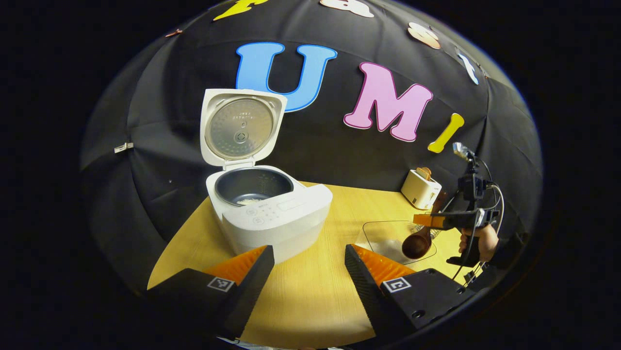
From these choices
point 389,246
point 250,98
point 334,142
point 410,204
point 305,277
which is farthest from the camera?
point 410,204

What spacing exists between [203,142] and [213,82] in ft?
0.932

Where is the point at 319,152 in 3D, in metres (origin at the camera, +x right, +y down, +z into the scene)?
(0.039, -0.121, 0.600)

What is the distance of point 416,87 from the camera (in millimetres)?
400

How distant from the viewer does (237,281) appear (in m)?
0.074

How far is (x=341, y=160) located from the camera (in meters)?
0.634

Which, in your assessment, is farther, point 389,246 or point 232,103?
point 389,246

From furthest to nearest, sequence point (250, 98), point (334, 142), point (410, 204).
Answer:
point (410, 204), point (334, 142), point (250, 98)

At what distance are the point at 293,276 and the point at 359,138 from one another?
56.0 centimetres

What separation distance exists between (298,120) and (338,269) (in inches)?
20.77

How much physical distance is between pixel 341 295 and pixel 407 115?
27.44 inches

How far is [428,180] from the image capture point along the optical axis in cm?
62.9

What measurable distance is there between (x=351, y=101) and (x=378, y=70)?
0.589ft

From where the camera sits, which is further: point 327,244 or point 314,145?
point 314,145

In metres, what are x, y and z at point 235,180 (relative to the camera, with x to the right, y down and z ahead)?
(-0.218, 0.002, 0.419)

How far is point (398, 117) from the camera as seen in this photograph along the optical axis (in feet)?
1.610

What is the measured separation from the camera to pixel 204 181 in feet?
2.050

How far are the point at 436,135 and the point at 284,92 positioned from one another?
0.718 metres

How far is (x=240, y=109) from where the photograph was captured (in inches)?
13.26

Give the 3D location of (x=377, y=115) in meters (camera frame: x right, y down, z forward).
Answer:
(0.250, -0.267, 0.493)

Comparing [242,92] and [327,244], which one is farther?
[327,244]

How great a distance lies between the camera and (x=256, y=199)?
482 millimetres

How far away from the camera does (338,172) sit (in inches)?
26.65
